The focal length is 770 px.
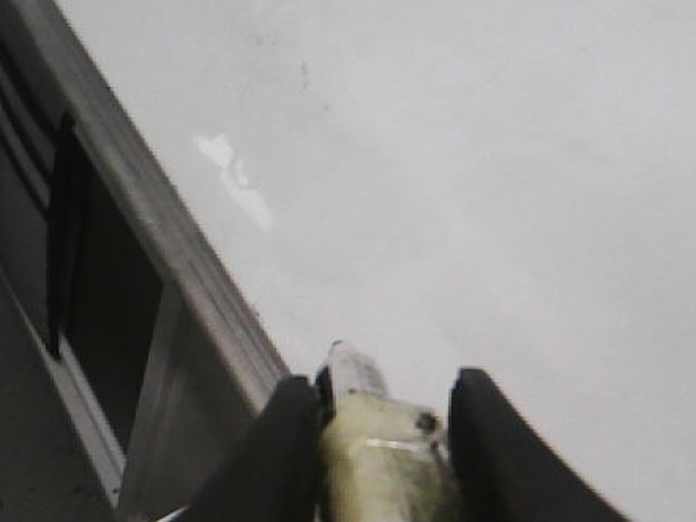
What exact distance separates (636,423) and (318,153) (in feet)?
0.491

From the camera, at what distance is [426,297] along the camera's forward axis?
10.75 inches

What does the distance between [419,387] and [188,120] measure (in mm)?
147

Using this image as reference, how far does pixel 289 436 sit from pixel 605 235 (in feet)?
0.626

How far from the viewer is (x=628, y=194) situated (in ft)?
0.844

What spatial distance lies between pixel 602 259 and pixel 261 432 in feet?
0.618

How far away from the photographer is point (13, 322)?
1166 millimetres

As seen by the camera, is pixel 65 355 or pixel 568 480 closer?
pixel 568 480

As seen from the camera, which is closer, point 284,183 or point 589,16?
point 589,16

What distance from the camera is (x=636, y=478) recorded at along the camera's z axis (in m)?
0.237

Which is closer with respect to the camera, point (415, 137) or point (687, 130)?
point (687, 130)

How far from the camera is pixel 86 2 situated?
35.7 cm

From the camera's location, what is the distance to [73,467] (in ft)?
3.516

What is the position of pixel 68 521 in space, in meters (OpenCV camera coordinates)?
(-0.361, 0.336, 1.049)

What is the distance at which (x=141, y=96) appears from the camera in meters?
0.332

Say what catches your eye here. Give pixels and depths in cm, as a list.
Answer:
- white marker pen (384, 489): 9.3 cm
- whiteboard (534, 141): 27.3 cm

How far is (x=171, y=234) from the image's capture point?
30.5 cm

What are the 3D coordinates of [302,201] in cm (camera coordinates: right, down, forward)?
(-1.8, -2.3, 29.8)
